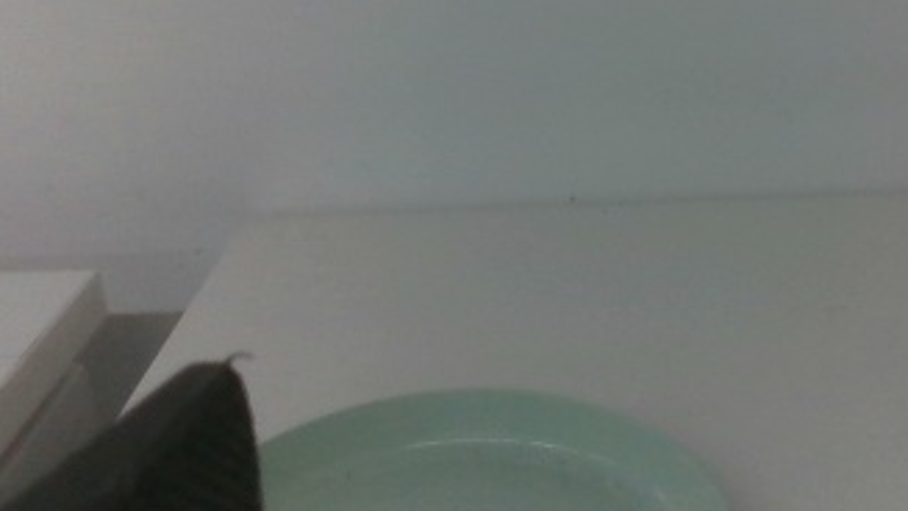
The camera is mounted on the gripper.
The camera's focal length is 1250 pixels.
the mint green bowl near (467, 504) up/down from approach axis (gripper frame): 20.8 cm down
required lateral move for the mint green bowl: left
camera-to-mint green bowl distance: 42.7 cm
